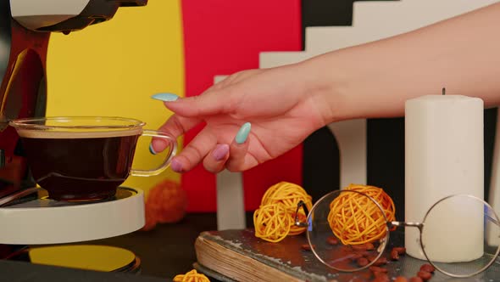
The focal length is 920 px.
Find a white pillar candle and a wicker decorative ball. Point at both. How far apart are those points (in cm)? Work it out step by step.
White pillar candle: at (444, 175), depth ≈ 63.3 cm
Wicker decorative ball: at (360, 215), depth ≈ 65.9 cm
Gap in the image plane ≈ 6.2 cm
Depth gap = 65.9 - 63.3 = 2.6 cm
Total distance = √(gap in the image plane² + depth gap²) = √(6.2² + 2.6²) = 6.7 cm
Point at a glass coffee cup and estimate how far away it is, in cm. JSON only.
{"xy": [84, 154], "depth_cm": 61.8}
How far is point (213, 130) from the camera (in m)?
0.790
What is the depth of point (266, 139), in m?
0.784
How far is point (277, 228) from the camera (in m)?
0.685
